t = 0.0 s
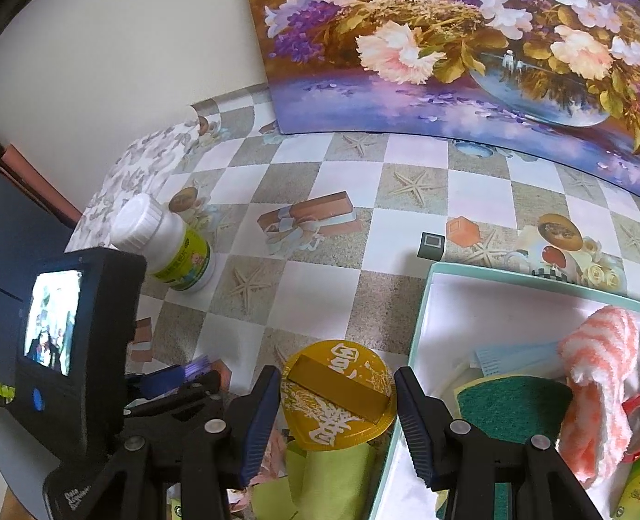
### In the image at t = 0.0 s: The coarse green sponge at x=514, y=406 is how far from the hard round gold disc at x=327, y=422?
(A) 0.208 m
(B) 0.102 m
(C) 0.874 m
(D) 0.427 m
B

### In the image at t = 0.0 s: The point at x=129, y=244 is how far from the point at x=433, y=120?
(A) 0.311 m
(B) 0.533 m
A

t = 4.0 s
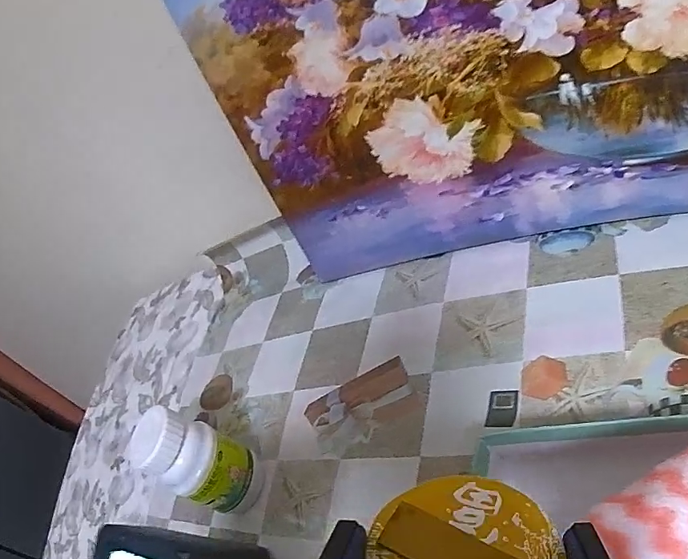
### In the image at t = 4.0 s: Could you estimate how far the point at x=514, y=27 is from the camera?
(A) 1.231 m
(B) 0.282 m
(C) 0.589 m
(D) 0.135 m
B

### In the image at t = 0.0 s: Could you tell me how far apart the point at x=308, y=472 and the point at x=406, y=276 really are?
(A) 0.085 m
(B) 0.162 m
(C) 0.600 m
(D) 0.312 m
B

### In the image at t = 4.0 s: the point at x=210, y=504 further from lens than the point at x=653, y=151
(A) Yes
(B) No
A

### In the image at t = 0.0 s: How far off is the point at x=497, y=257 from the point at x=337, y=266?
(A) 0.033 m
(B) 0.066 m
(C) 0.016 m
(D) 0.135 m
D

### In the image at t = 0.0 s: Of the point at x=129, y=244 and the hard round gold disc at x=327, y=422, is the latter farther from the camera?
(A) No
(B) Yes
A

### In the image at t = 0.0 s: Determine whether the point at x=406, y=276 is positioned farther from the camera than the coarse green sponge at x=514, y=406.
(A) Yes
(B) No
A

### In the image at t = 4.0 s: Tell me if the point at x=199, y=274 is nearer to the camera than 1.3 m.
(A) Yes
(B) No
A

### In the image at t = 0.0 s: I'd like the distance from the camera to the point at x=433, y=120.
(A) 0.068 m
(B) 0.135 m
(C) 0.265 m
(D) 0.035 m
C

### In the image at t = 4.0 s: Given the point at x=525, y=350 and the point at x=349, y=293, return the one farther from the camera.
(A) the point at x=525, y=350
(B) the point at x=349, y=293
B

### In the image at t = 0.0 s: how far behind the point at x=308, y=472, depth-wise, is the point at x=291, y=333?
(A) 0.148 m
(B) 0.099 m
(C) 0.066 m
C

